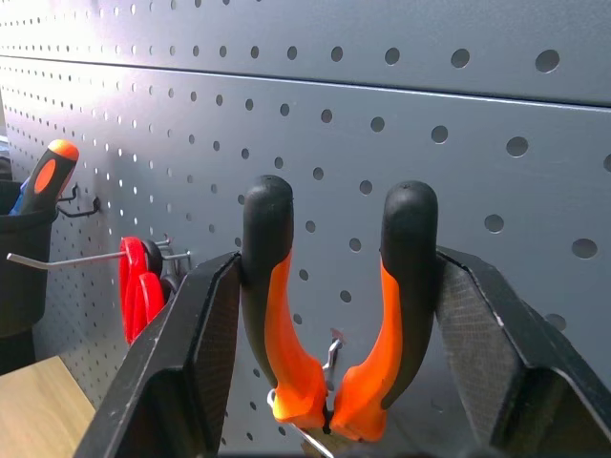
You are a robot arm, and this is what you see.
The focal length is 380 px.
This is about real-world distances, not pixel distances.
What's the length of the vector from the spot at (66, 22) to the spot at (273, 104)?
0.275 meters.
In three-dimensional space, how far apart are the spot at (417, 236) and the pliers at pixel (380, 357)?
0.036 meters.
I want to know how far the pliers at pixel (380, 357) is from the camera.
0.097 meters.
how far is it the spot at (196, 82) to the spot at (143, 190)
0.097 meters.
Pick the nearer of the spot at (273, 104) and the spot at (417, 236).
The spot at (417, 236).
